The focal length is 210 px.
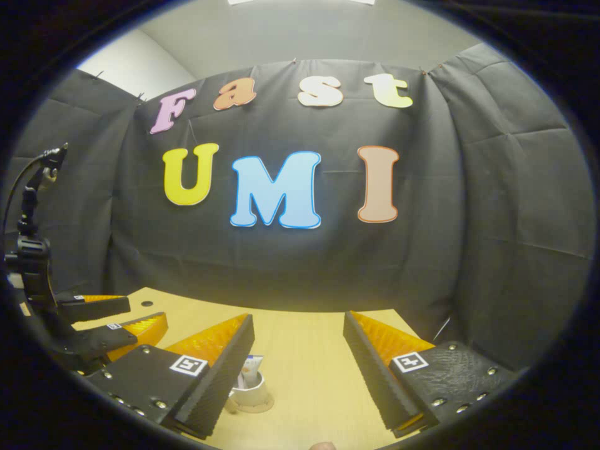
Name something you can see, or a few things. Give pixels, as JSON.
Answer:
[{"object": "coaster", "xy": [255, 409]}]

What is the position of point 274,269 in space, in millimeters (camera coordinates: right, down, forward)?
(-96, 189, 743)

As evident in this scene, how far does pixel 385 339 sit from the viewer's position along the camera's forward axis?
9.5 cm

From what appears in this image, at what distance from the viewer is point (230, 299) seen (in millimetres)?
775

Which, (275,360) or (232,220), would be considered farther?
(232,220)

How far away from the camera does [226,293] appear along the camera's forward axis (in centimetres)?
77.7

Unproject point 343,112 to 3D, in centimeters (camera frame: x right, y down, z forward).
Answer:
(17.7, -51.9, 68.9)

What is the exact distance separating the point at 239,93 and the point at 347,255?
0.982m

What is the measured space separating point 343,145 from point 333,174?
0.452 ft

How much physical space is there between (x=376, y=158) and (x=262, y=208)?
0.473 m

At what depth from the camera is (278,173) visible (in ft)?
2.415

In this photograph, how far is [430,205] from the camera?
0.633 m

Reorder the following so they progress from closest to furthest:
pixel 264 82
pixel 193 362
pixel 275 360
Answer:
pixel 193 362
pixel 275 360
pixel 264 82

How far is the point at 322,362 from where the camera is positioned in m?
0.388

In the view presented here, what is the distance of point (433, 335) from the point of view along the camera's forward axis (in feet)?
2.043

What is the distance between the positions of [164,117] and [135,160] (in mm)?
334

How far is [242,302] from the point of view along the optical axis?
0.769 meters

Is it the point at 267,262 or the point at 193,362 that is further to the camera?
the point at 267,262
